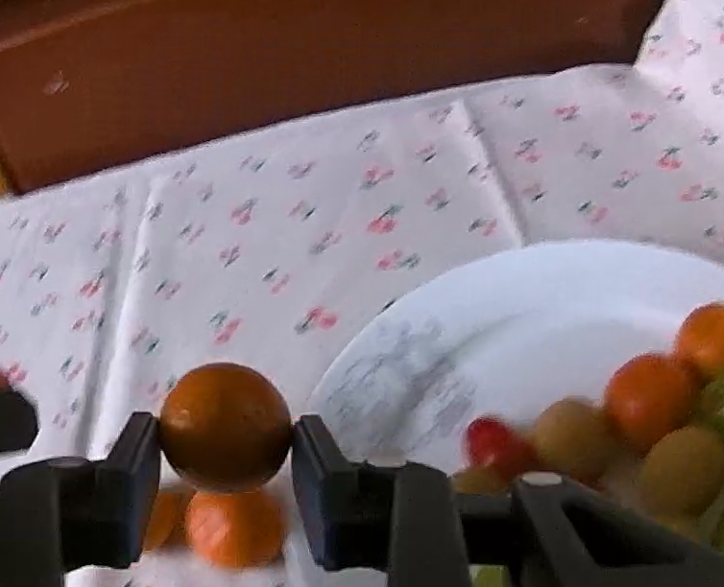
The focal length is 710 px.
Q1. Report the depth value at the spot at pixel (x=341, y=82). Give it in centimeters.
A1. about 41.3 cm

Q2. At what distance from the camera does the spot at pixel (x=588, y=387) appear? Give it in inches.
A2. about 10.2 in

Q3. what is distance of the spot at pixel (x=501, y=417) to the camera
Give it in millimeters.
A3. about 256 mm

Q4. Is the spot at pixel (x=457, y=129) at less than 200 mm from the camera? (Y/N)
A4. N

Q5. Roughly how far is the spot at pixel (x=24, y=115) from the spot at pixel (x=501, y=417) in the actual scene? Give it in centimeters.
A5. about 34.1 cm

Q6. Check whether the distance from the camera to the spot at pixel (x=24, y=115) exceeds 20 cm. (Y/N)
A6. Y

